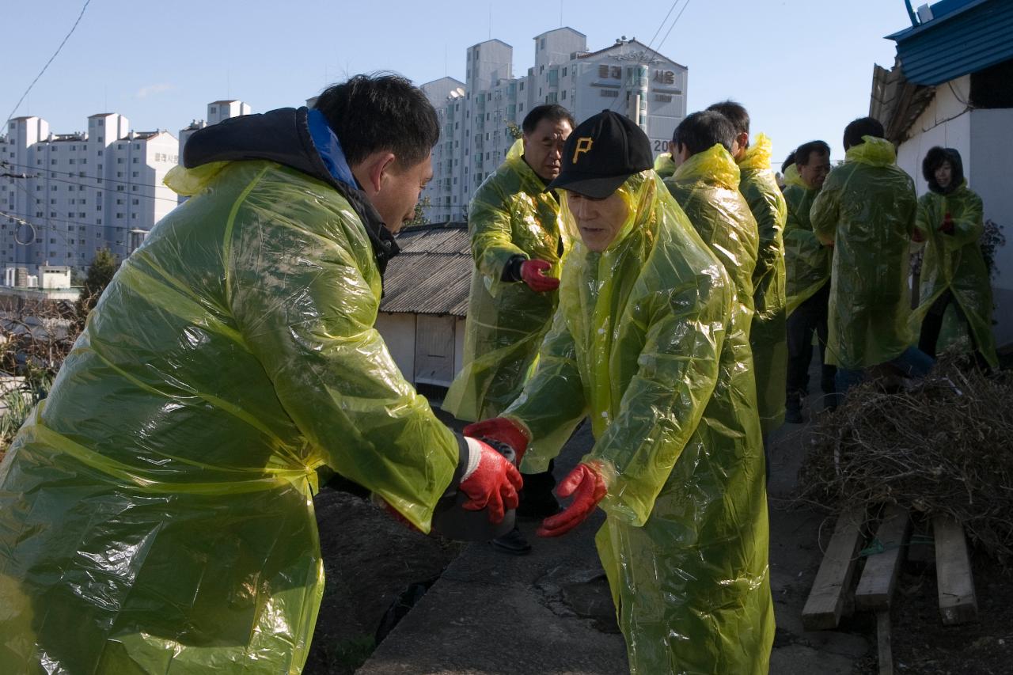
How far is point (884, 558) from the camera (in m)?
3.525
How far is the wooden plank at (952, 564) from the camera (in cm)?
325.3
